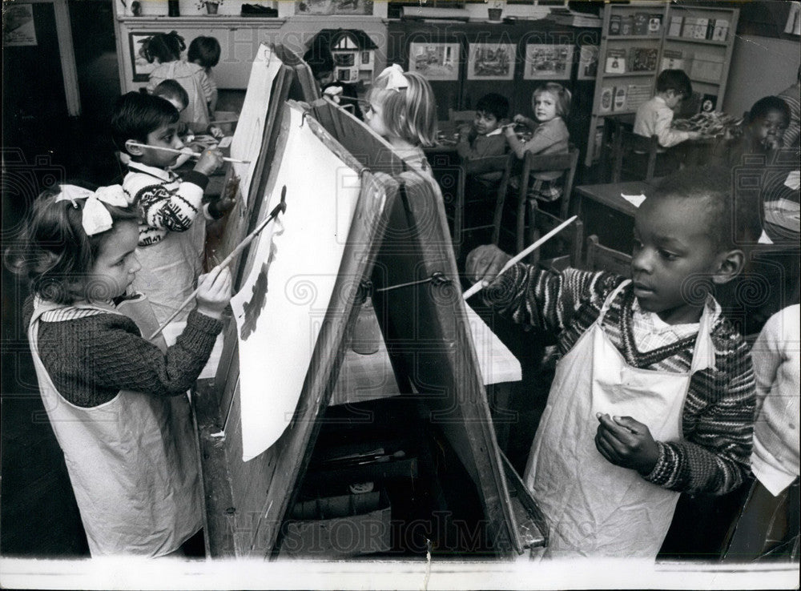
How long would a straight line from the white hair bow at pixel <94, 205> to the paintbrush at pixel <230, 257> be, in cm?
24cm
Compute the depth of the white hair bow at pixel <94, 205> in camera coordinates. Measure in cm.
151cm
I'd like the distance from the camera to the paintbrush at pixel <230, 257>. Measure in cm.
150cm
